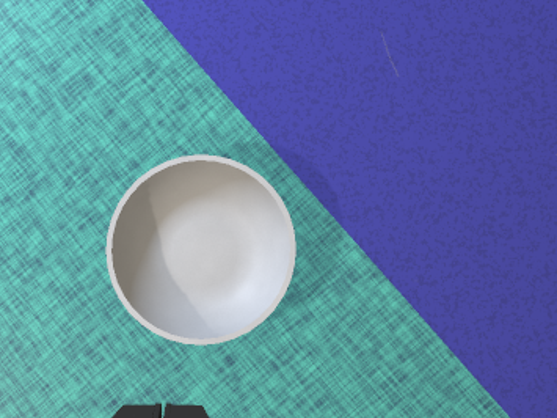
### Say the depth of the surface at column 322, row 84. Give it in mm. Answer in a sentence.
The range from the camera to the surface at column 322, row 84 is 368 millimetres.

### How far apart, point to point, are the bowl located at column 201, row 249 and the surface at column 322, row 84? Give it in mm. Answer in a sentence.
The estimated distance from the surface at column 322, row 84 to the bowl located at column 201, row 249 is 118 millimetres.

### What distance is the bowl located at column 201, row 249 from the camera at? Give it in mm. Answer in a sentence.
Seen from the camera, the bowl located at column 201, row 249 lies at a depth of 347 millimetres.

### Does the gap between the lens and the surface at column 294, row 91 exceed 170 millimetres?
yes

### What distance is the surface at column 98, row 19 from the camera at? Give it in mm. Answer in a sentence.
The surface at column 98, row 19 lies at roughly 368 millimetres from the camera.

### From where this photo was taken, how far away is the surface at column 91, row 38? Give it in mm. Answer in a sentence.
The camera sees the surface at column 91, row 38 at a depth of 366 millimetres.

